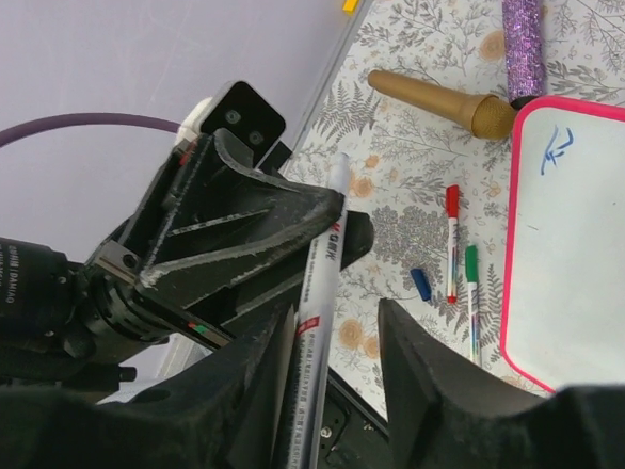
Prompt: What is the Euclidean distance from the gripper fingertips to the short blue scribble near (551, 152)?
Response: 22.1 cm.

Prompt: How far forward until the jaws are level with the white marker near (325, 251)?
Response: 0.8 cm.

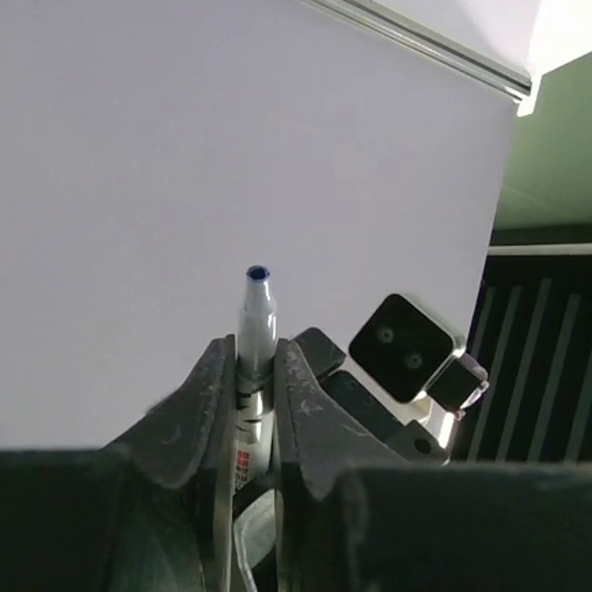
Prompt: What is the Euclidean distance from the gripper fingertips to the marker near (260, 307)?
Response: 2.7 cm.

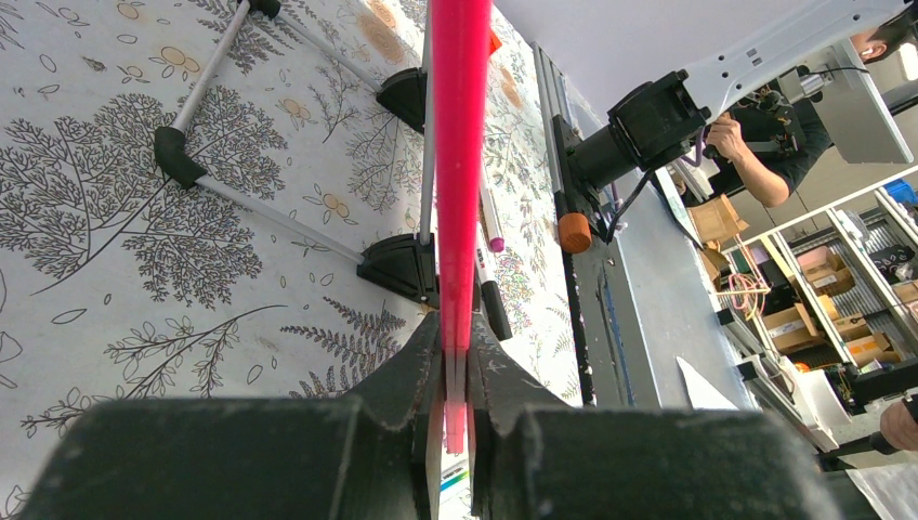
Prompt: What is the Euclidean distance from the gripper fingertips to the marker near (492, 298)?
Response: 15.9 cm.

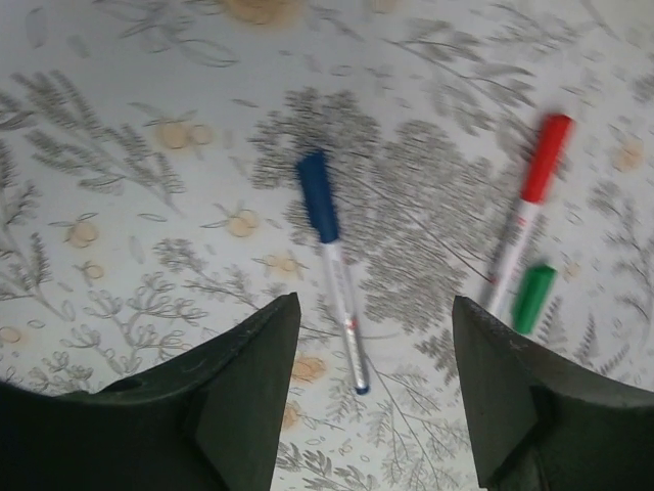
Prompt: What is the Euclidean distance from the gripper fingertips to the marker near (313, 164)?
Response: 7.3 cm.

